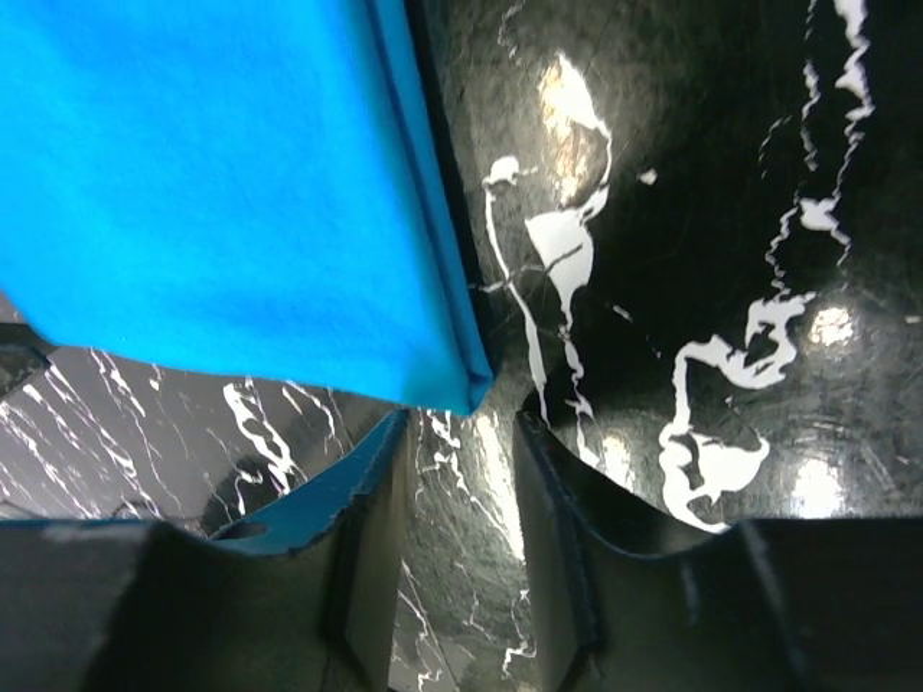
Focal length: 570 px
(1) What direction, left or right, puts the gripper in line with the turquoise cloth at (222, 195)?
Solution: left
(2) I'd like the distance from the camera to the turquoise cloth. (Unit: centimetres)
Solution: approx. 13.7 cm
